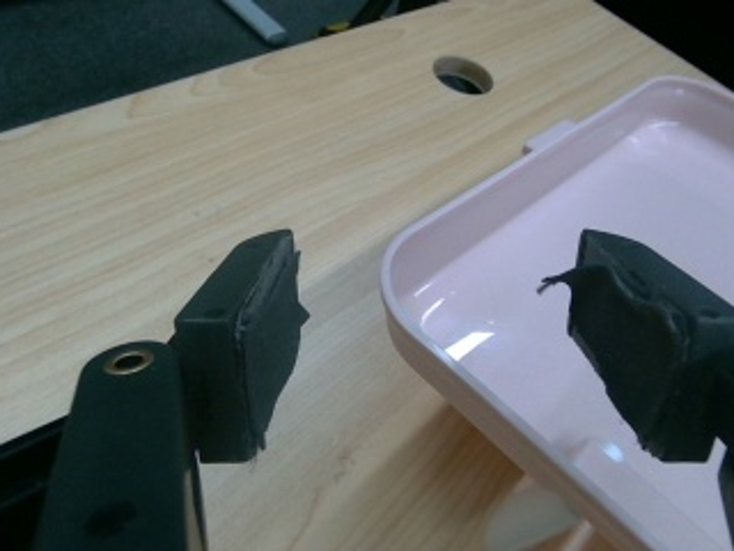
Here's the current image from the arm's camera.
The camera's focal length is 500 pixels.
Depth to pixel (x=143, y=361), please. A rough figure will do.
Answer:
In camera coordinates, pixel (x=143, y=361) has a depth of 0.07 m.
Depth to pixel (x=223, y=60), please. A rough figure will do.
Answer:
In camera coordinates, pixel (x=223, y=60) has a depth of 1.34 m.
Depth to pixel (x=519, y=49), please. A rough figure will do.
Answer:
In camera coordinates, pixel (x=519, y=49) has a depth of 0.42 m.
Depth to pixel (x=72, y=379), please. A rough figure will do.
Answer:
In camera coordinates, pixel (x=72, y=379) has a depth of 0.21 m.
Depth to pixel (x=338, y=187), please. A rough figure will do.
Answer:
In camera coordinates, pixel (x=338, y=187) has a depth of 0.29 m.
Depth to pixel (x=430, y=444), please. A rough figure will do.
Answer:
In camera coordinates, pixel (x=430, y=444) has a depth of 0.22 m.
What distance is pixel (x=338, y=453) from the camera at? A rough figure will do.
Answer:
Measured from the camera, pixel (x=338, y=453) is 0.21 m away.
